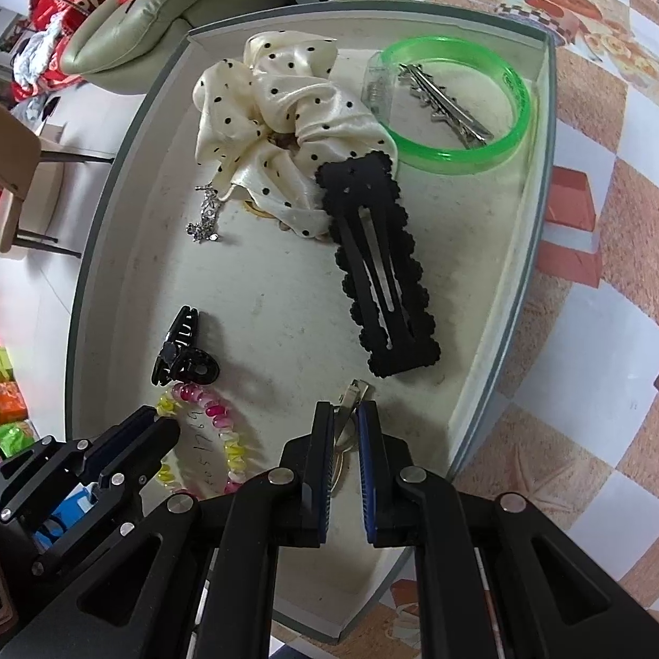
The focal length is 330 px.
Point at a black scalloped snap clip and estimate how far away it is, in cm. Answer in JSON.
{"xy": [384, 270], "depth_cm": 11.4}
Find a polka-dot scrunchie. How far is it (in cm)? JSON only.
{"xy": [277, 127], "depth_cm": 10.5}
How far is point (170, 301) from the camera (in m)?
0.159
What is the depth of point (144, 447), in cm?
13.0
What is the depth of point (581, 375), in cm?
10.6
